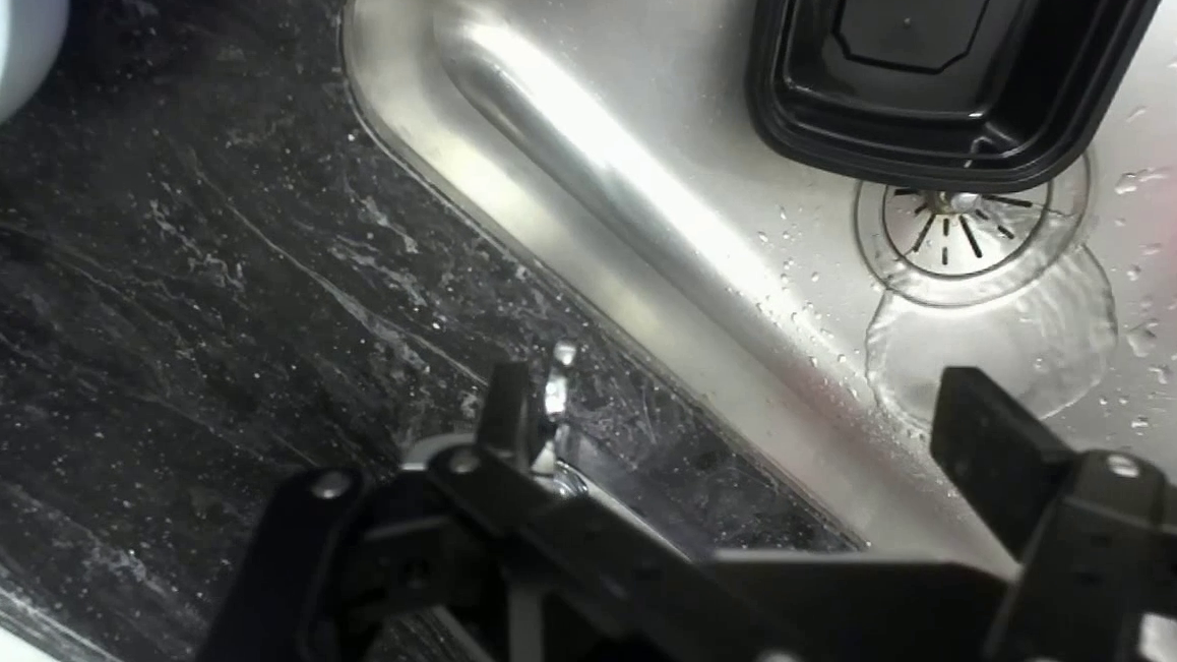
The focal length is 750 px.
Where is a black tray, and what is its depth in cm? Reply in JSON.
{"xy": [947, 40], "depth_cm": 34.3}
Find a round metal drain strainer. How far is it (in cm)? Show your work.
Location: (955, 246)
Endpoints: (862, 250), (1079, 224)
Span in pixels = sqrt((1079 - 862)**2 + (250 - 224)**2) = 219 px
Real span ~ 10.8 cm
Distance from the camera = focal length * real span / span in pixels = 750 * 10.8 / 219 = 37.0 cm
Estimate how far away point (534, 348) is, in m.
0.264
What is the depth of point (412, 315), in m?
0.263
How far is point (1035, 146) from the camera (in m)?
0.323
